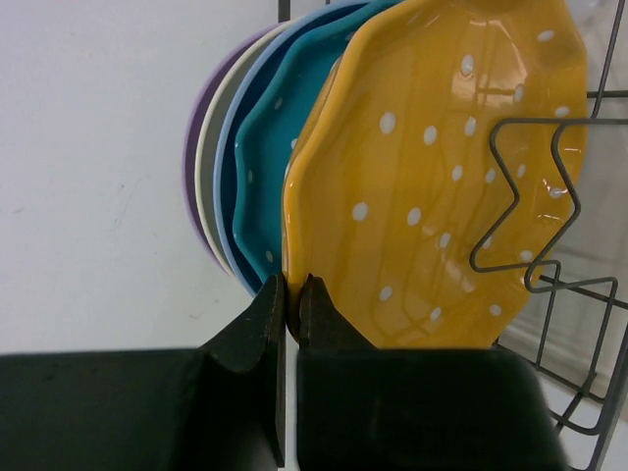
<question>The point at [104, 78] from the point at [179, 43], distance, in cm?</question>
<answer>Around 7.8 centimeters</answer>
<question>Camera-to-point at [411, 263] range, in cm?</question>
<answer>Around 18.2 centimeters</answer>
<question>depth of the point at [500, 77]
In cm, please.</question>
<answer>Around 16.8 centimeters</answer>
